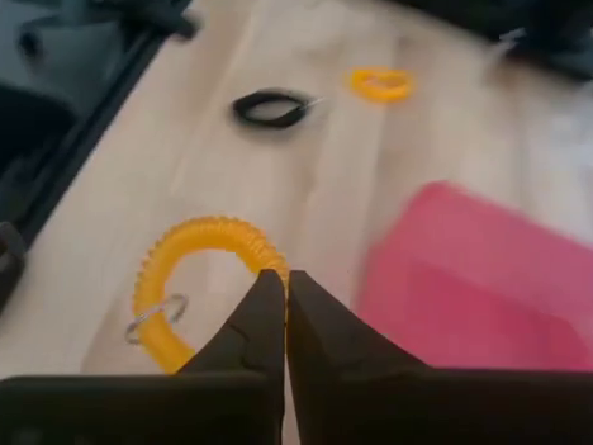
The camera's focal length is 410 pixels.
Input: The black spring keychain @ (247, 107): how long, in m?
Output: 0.059 m
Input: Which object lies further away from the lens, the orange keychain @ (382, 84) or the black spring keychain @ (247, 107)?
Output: the orange keychain
